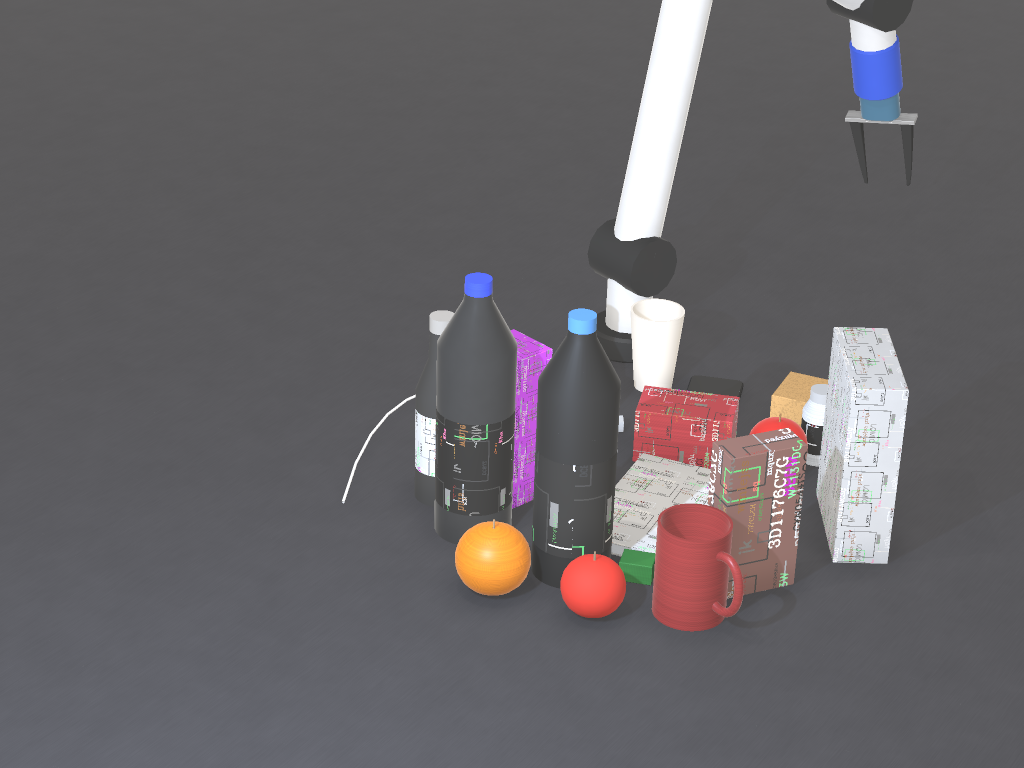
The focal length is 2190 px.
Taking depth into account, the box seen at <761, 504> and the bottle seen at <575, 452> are 0.21 m apart.
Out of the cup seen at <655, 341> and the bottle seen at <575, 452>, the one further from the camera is the cup.
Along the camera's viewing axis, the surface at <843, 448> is 2.40 m out.
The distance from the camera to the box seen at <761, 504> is 2.34 m.
